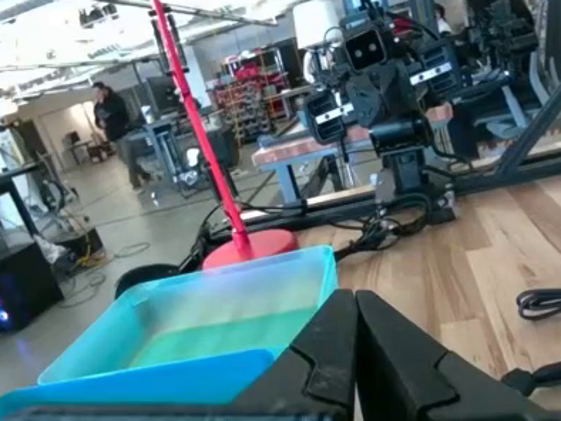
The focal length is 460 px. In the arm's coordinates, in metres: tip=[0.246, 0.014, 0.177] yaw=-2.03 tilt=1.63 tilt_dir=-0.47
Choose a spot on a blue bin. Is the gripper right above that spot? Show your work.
Blue bin: pixel (205, 380)
Where the gripper would land: below the picture
Gap right in the picture ≈ -0.129 m
Gap up in the picture ≈ 0.200 m
Picture right, in the arm's axes = (cos(yaw), sin(yaw)) = (cos(-2.03), sin(-2.03)) = (-0.443, -0.896)
Picture up, in the arm's axes = (-sin(yaw), cos(yaw)) = (0.896, -0.443)
Move = gap right × picture right + gap up × picture up = -0.129 × (-0.443, -0.896) + 0.200 × (0.896, -0.443) = (0.236, 0.027) m
Goal = tip + move = (0.246, 0.014) + (0.236, 0.027) = (0.482, 0.041) m
Distance to move = √(0.236² + 0.027²) = 0.238 m
Lined up (within 0.02 m)? 0.238 ≥ 0.02, so no
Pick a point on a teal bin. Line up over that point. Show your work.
Teal bin: pixel (237, 307)
Where the gripper would land: below the picture
Gap right in the picture ≈ -0.147 m
Gap up in the picture ≈ 0.394 m
Picture right, in the arm's axes = (cos(yaw), sin(yaw)) = (cos(-2.03), sin(-2.03)) = (-0.443, -0.896)
Picture up, in the arm's axes = (-sin(yaw), cos(yaw)) = (0.896, -0.443)
Move = gap right × picture right + gap up × picture up = -0.147 × (-0.443, -0.896) + 0.394 × (0.896, -0.443) = (0.418, -0.043) m
Goal = tip + move = (0.246, 0.014) + (0.418, -0.043) = (0.664, -0.029) m
Distance to move = √(0.418² + (-0.043)²) = 0.420 m
Lined up before moving (within 0.02 m)? 0.420 ≥ 0.02, so no
